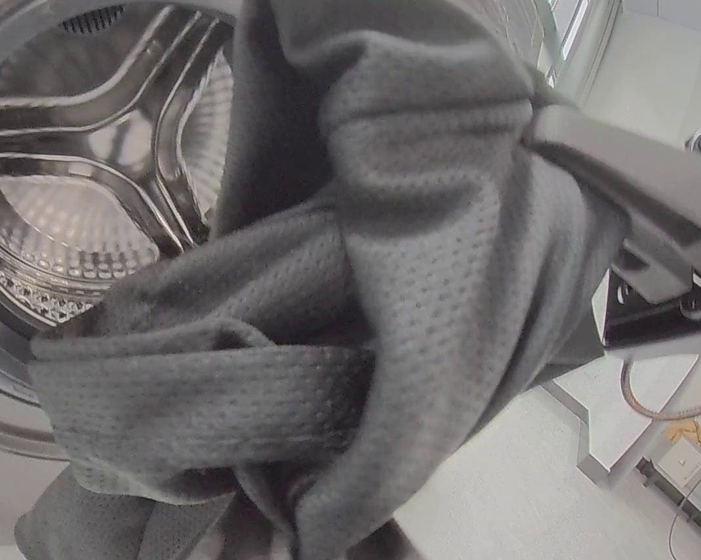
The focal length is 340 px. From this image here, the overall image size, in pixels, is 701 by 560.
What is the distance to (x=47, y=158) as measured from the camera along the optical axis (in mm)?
310

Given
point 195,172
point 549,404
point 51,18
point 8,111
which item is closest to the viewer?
point 51,18

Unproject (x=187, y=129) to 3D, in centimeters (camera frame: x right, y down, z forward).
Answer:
(-22.7, -21.5, 41.8)

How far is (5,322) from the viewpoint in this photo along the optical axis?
179 millimetres

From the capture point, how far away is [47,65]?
25.6cm

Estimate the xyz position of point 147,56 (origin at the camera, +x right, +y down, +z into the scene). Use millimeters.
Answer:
(-248, -285, 328)

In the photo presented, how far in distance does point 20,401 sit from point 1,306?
0.08m

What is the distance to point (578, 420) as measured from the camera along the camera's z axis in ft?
6.57

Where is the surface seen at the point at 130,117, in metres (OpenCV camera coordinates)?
(-0.277, -0.209, 0.349)

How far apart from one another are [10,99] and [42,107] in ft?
0.15

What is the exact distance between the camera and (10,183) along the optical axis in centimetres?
29.5

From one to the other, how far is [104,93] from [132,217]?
7.36 inches

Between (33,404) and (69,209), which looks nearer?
(33,404)

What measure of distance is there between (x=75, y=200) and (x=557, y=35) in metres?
2.54

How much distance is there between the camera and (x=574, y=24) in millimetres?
1663

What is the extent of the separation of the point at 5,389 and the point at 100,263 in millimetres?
313

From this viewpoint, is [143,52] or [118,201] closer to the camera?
[143,52]

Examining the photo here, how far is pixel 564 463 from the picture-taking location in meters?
1.36

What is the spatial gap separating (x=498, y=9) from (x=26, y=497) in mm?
661

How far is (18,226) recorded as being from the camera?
316 millimetres

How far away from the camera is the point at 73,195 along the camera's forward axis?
36.1cm

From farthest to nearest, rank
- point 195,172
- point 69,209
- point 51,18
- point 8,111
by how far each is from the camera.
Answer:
point 195,172 → point 69,209 → point 8,111 → point 51,18

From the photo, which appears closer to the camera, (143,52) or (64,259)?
(143,52)
